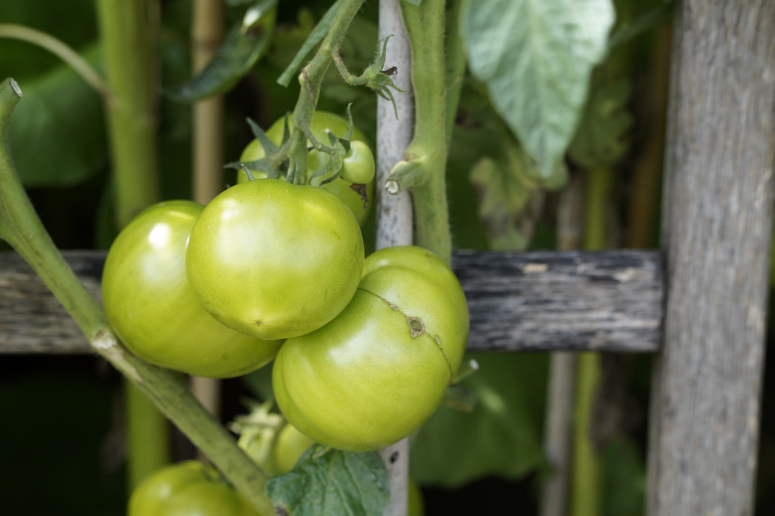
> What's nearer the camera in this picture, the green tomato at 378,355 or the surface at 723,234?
The green tomato at 378,355
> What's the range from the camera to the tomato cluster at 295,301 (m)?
Approximately 0.332 metres
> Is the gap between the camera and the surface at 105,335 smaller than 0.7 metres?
Yes
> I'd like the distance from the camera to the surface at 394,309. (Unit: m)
Approximately 0.349 metres
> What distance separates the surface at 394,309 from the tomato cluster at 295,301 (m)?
Approximately 0.035 metres
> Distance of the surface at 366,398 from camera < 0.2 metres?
No
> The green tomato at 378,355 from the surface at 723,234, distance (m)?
Approximately 0.185 metres
